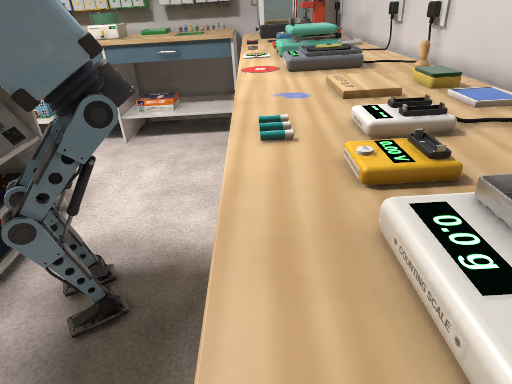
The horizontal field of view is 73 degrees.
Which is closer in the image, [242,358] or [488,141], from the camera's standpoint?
[242,358]

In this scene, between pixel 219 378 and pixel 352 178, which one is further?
pixel 352 178

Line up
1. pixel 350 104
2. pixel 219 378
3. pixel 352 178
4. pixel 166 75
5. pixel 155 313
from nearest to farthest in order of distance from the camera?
pixel 219 378 < pixel 352 178 < pixel 350 104 < pixel 155 313 < pixel 166 75

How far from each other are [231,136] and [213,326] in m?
0.37

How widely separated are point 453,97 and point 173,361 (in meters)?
1.04

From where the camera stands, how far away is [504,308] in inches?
7.21

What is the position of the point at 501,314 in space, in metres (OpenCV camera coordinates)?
(0.127, 0.063, 0.180)

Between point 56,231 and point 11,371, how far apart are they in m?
0.45

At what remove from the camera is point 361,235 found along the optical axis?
0.996ft

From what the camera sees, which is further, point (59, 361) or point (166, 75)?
point (166, 75)

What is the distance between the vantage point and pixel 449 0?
907mm

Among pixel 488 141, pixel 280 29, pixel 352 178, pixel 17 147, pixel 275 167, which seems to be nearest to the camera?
pixel 352 178

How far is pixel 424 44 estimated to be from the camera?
848mm

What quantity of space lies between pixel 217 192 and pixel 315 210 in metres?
1.71

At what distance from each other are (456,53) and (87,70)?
97.4 cm

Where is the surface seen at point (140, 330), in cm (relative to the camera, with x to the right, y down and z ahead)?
(-39.6, 47.4, 118.9)

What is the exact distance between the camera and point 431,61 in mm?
1026

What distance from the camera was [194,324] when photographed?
1.20 m

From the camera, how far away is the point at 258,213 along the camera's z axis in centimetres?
34.4

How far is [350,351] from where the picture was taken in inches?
8.07

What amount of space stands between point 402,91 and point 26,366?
52.41 inches

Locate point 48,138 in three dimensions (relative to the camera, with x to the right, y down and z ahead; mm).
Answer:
(-664, -171, 1111)

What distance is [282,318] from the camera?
229 millimetres
